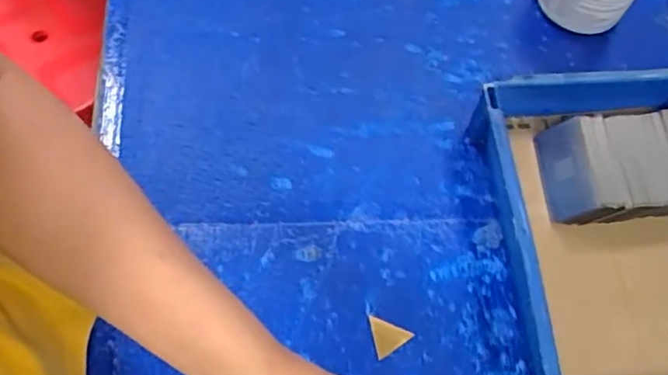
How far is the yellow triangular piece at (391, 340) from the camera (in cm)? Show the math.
Opposite edges: (371, 336), (414, 336)
Real size ≈ 3.7 cm
Size in the image = 414 - 371 = 43 px
Focal length ≈ 600 px
Distance from the camera = focal length × real size / size in the image = 600 × 3.7 / 43 = 51.6 cm
